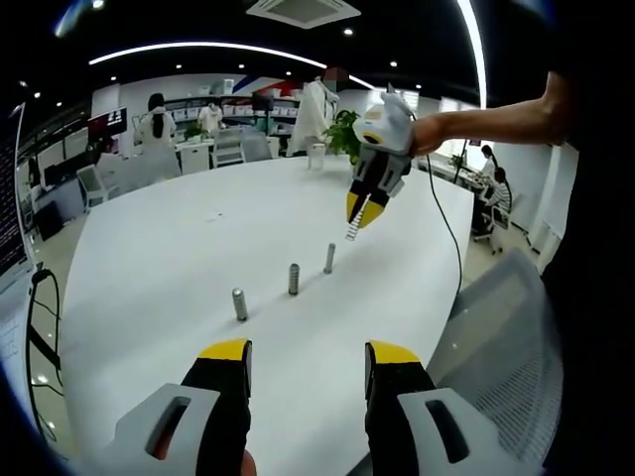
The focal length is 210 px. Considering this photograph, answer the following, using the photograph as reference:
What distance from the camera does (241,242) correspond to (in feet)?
1.437

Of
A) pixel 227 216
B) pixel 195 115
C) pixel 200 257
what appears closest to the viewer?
pixel 200 257

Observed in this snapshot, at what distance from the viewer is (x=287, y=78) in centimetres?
465.4

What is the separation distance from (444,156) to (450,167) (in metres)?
1.166

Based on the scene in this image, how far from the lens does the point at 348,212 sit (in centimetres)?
32.0

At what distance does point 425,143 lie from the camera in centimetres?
25.8

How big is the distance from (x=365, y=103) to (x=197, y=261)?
20.660 ft

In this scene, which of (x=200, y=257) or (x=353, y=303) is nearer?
(x=353, y=303)

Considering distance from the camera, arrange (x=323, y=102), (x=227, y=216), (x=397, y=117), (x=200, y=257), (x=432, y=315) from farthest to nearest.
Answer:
(x=323, y=102) > (x=227, y=216) > (x=200, y=257) > (x=432, y=315) > (x=397, y=117)

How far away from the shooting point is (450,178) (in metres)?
2.711

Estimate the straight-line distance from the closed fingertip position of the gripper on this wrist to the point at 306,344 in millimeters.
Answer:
156

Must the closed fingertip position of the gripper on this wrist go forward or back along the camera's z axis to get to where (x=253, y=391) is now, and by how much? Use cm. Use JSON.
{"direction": "forward", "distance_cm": 7.6}

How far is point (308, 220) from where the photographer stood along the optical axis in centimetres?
55.5

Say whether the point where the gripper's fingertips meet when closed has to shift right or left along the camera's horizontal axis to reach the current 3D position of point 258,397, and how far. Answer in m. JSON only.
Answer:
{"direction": "left", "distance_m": 0.064}

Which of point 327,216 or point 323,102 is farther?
point 323,102

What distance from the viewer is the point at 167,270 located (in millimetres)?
336

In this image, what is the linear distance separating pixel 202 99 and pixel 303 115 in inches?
175.55

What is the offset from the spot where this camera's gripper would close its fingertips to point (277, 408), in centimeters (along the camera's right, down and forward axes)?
(-4.2, 11.7, 6.3)

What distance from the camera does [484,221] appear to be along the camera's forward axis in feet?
7.691

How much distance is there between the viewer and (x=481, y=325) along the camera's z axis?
263 millimetres

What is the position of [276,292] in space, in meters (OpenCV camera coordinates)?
(-0.058, 0.072, 0.330)

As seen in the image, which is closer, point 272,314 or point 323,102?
point 272,314

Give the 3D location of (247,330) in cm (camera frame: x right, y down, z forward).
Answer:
(-8.9, 11.4, 26.3)

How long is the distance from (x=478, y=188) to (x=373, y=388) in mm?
3317

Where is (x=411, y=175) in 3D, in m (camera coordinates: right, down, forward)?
(0.750, -0.550, 1.398)

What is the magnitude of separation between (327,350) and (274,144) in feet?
11.190

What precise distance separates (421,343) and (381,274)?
0.534 ft
